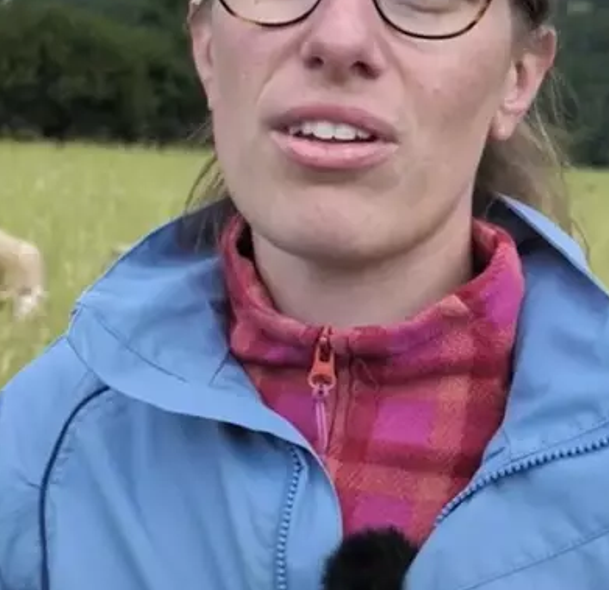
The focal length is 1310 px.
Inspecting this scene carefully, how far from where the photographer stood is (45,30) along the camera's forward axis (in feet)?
7.15

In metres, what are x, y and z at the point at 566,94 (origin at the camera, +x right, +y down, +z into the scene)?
(0.24, -0.19, 1.20)

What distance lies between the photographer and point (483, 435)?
2.75 ft

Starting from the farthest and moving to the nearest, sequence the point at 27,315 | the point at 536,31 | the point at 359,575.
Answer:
the point at 27,315, the point at 536,31, the point at 359,575

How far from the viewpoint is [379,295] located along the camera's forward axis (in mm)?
860

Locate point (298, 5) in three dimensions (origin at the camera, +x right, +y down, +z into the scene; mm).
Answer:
(-4, -175, 790)

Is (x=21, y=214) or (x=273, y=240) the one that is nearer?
(x=273, y=240)

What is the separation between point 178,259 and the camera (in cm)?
96

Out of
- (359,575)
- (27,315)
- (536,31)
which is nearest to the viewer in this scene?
(359,575)

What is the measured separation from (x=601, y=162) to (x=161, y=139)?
966 millimetres

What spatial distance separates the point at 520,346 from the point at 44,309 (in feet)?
4.55

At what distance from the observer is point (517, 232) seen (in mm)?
951

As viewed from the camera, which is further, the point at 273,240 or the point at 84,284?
the point at 84,284

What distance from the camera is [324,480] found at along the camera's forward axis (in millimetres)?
791

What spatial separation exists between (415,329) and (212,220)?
0.73 feet

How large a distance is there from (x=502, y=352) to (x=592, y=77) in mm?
1787

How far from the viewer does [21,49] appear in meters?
2.21

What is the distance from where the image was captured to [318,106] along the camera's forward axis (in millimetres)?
768

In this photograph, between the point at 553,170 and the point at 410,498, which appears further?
the point at 553,170

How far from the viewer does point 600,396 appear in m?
0.80

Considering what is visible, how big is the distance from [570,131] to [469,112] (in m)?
0.51

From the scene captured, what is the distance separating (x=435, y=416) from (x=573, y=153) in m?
0.67

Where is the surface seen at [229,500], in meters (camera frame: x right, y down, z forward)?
(-0.04, 0.12, 0.80)
